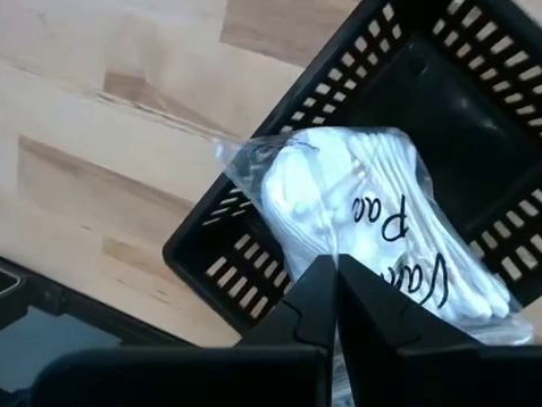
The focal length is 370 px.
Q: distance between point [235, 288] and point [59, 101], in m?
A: Around 0.160 m.
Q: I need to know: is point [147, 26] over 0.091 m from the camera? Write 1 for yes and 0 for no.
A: 1
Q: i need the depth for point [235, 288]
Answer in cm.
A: Around 16.9 cm.
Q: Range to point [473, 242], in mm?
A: Around 163 mm.
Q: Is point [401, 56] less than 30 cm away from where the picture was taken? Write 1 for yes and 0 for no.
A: 1
